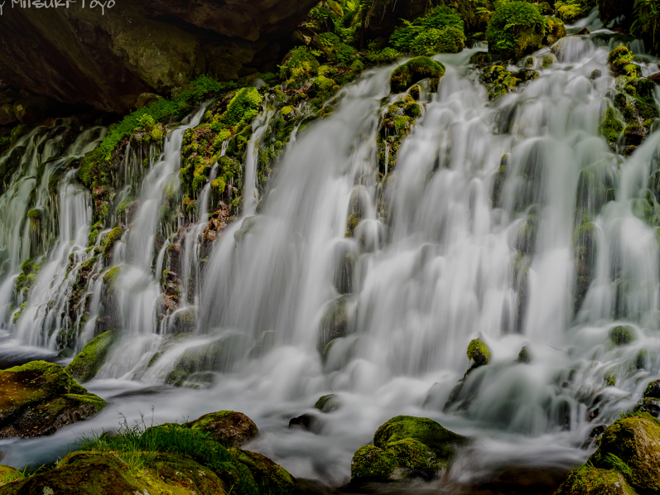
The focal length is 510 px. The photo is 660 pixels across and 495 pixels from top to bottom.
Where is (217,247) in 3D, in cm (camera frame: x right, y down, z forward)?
(-241, -1, 1119)

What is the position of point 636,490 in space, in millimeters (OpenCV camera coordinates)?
(2143, 1700, 3490)

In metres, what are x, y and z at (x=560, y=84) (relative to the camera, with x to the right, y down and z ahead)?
(4.71, -3.32, 10.37)

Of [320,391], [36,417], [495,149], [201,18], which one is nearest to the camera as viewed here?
[36,417]

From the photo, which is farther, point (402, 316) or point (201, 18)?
point (201, 18)

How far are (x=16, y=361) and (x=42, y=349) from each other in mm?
1003

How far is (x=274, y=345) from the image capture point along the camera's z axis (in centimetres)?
906

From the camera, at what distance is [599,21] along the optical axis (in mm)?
13055

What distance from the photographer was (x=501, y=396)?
6.11 metres

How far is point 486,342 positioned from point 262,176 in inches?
270

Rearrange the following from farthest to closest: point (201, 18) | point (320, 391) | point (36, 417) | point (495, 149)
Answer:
point (201, 18), point (495, 149), point (320, 391), point (36, 417)

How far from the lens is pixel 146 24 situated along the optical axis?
15867 mm

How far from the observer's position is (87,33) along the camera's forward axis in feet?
51.5

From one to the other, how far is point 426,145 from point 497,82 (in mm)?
2792

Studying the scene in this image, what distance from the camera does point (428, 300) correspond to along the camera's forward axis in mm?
8155

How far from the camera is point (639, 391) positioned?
5456mm

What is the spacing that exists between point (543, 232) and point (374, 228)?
294 centimetres

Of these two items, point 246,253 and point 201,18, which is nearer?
point 246,253

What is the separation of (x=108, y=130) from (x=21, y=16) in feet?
13.4

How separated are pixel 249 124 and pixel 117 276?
5.07 metres

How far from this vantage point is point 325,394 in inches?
290

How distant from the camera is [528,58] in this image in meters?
11.8

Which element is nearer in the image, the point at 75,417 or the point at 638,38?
the point at 75,417
